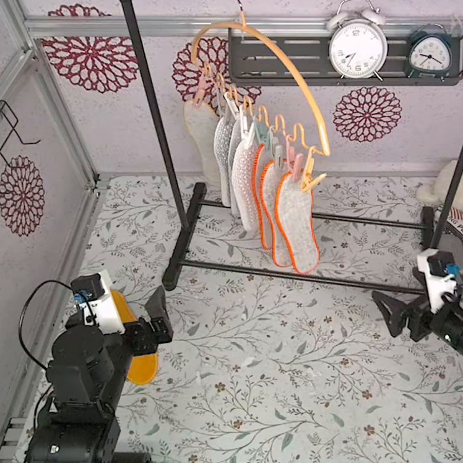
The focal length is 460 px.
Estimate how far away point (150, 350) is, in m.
0.66
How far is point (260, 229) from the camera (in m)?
0.90
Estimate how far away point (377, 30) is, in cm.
89.1
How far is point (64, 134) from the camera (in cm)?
113.3
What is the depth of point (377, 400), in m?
0.87
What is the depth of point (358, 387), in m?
0.88
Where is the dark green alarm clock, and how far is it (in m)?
(430, 54), 0.917 m
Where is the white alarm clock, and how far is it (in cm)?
(356, 49), 88.7 cm
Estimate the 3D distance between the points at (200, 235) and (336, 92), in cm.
47.2
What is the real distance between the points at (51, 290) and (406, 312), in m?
0.82
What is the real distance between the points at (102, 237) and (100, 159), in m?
0.25
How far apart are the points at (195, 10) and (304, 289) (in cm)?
62.7
